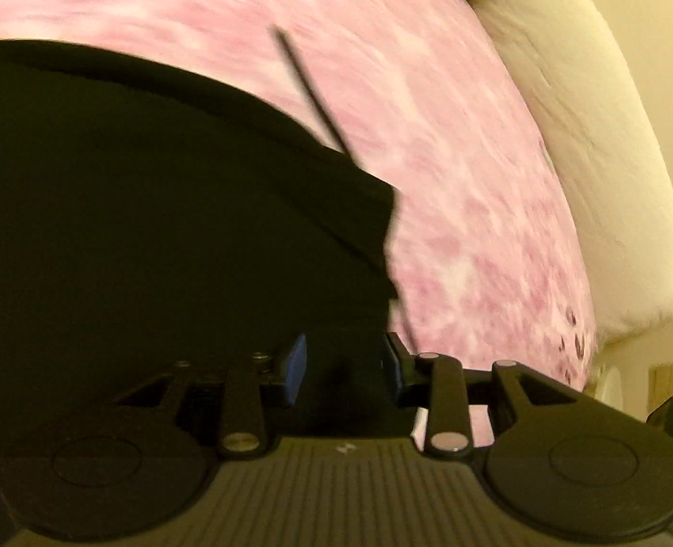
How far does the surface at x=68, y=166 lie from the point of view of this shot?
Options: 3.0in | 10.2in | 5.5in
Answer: 5.5in
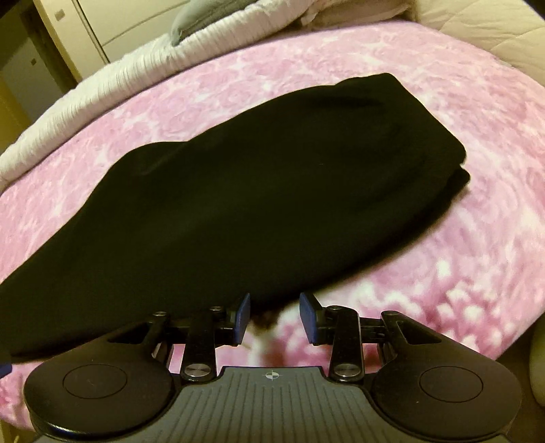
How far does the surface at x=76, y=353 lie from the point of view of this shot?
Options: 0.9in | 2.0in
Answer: 2.0in
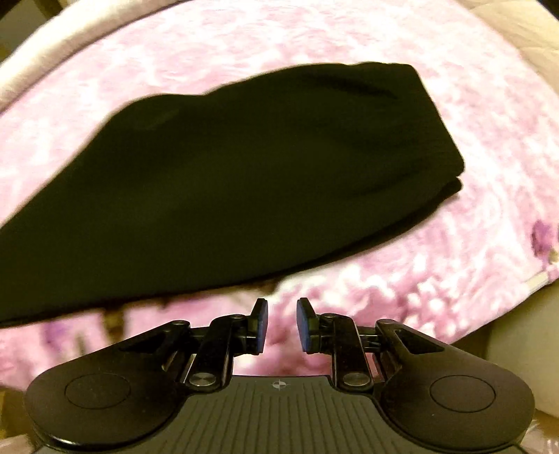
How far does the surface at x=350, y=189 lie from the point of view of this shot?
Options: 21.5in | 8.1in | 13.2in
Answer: 8.1in
